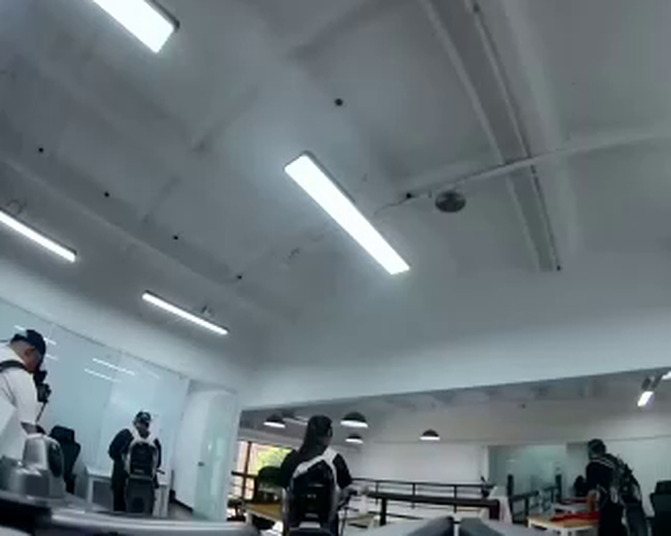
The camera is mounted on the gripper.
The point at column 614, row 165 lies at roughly 1.980 metres from the camera.
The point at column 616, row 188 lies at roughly 2.103 metres from the camera.
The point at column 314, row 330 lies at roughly 5.255 metres from the camera.
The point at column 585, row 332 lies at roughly 2.309 metres from the camera.
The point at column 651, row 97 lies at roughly 1.478 metres from the camera.
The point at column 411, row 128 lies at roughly 2.562 metres from the camera.
